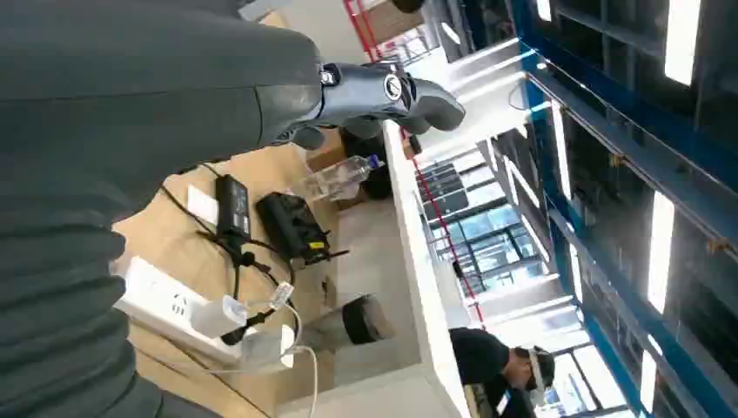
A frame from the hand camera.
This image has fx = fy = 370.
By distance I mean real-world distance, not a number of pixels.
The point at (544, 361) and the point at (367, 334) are 61.3in apart.
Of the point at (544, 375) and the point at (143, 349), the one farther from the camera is the point at (544, 375).
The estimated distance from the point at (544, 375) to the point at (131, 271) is 76.9in.
